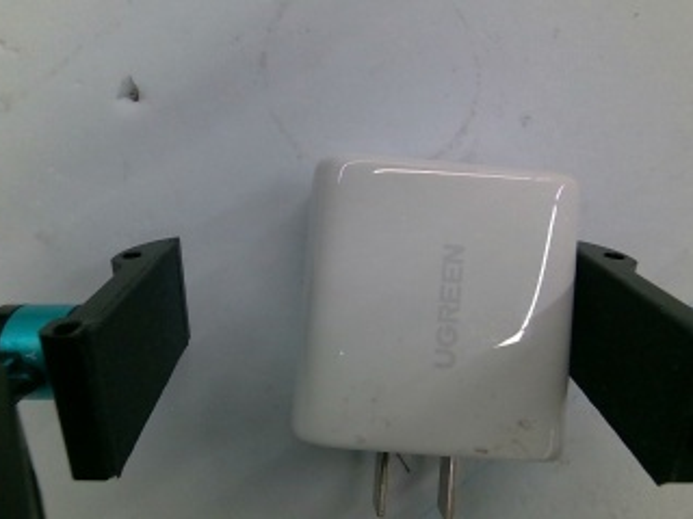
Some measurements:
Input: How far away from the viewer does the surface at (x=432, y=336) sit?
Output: 7.8 centimetres
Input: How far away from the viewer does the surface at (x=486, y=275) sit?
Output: 7.9 centimetres
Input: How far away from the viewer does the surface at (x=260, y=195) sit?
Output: 10.3 centimetres
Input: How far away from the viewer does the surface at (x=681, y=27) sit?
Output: 11.4 centimetres
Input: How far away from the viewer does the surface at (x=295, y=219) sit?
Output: 10.4 centimetres
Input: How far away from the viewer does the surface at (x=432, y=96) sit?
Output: 10.8 centimetres
